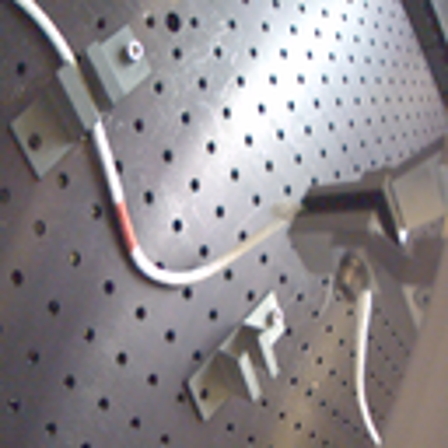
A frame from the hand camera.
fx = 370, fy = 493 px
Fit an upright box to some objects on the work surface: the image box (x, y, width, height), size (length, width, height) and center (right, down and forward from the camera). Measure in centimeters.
1. gray metal bracket: [10, 28, 140, 150]; [8.5, 3.0, 2.3]; [-7.8, -5.5, 19.2] cm
2. gray metal bracket: [186, 290, 98, 130]; [8.8, 3.5, 3.0]; [1.8, 7.4, 25.6] cm

